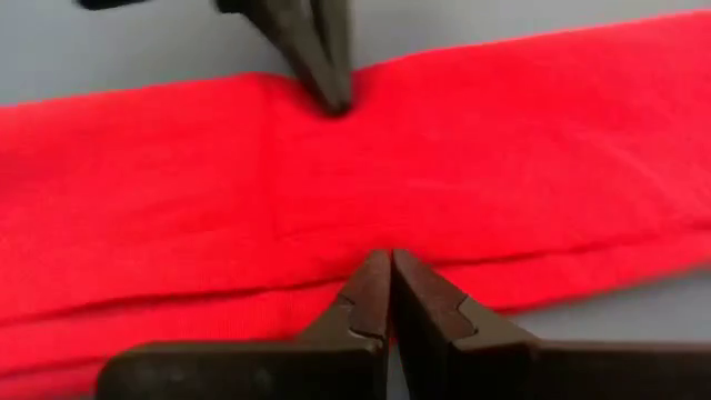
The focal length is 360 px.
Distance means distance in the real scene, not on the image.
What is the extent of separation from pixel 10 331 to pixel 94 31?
15.8 cm

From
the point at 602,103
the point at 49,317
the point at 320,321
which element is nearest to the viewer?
the point at 320,321

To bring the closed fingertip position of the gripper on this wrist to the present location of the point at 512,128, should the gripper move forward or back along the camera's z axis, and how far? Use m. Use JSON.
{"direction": "forward", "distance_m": 0.034}

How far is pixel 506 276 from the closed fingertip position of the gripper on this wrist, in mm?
37

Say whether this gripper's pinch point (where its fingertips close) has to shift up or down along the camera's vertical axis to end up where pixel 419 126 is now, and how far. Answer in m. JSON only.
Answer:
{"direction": "up", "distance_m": 0.049}

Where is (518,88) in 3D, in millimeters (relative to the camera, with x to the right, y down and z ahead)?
(68, -47, 150)

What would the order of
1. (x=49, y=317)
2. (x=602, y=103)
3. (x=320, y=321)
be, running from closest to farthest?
(x=320, y=321)
(x=49, y=317)
(x=602, y=103)

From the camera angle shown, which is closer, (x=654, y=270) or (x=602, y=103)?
(x=654, y=270)

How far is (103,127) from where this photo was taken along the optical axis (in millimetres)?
147

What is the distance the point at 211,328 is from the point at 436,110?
116mm

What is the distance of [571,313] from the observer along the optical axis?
0.11m

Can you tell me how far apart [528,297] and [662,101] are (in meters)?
0.11

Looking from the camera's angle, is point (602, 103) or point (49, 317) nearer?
point (49, 317)

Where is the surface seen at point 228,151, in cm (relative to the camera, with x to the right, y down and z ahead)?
(-5.0, -1.9, 14.1)

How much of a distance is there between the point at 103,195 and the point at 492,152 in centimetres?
14.7

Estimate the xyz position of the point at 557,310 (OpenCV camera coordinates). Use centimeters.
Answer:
(6.2, 3.4, 11.0)

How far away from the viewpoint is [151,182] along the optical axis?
0.14m

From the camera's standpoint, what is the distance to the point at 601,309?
0.362 ft

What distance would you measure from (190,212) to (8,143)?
8.6 cm

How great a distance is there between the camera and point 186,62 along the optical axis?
176 millimetres

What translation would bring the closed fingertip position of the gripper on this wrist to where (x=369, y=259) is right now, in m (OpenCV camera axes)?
(-0.007, -0.003, -0.013)

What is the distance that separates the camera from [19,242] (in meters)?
0.12

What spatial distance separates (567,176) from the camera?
13.0 cm

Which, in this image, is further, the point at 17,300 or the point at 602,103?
the point at 602,103

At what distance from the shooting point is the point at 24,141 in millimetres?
144

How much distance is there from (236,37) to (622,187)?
18.8 cm

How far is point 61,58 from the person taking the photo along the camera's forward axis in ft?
0.59
